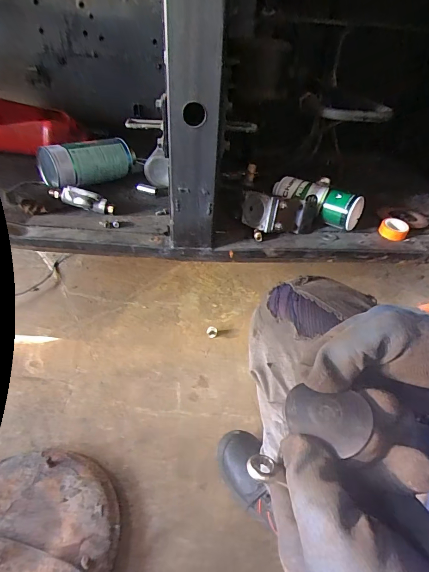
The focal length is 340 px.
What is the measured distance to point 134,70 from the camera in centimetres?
104.8

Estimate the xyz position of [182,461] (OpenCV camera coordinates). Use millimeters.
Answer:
(-62, 345, 676)

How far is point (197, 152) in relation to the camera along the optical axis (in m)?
0.484

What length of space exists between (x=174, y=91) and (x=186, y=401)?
618mm

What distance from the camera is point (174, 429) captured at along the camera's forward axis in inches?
28.67

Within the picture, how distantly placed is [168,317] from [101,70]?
767mm

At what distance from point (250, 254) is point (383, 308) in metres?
0.380

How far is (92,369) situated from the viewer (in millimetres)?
831

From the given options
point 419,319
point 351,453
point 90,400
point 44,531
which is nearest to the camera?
point 351,453

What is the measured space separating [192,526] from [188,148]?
0.615m

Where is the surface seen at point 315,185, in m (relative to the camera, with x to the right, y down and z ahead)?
(0.193, -0.193, 0.660)

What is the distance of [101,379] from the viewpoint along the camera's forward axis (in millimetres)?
812

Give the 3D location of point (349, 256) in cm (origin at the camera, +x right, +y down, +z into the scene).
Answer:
(24.2, -5.2, 61.6)

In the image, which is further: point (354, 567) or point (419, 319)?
point (419, 319)

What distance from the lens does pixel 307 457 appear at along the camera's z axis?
188mm

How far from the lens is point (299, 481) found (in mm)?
176

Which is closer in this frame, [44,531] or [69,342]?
[44,531]

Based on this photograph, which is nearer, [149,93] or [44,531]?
[44,531]

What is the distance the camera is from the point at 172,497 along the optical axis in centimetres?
62.4

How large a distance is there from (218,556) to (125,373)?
42.3 cm

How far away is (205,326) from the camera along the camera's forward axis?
0.982 m

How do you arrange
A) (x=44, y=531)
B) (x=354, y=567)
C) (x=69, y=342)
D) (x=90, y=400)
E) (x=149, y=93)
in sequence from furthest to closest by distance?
(x=149, y=93), (x=69, y=342), (x=90, y=400), (x=44, y=531), (x=354, y=567)

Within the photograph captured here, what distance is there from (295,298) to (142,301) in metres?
0.740
